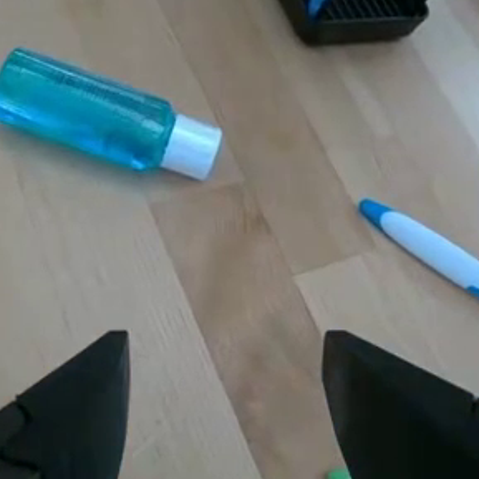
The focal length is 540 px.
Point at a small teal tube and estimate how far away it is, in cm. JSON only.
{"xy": [65, 103], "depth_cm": 21.0}
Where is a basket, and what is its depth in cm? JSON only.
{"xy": [375, 9], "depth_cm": 28.2}
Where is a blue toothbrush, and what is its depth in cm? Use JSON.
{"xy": [423, 242], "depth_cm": 23.9}
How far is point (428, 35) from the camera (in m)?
0.313
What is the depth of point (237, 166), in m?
0.239
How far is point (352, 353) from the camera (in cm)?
9.3
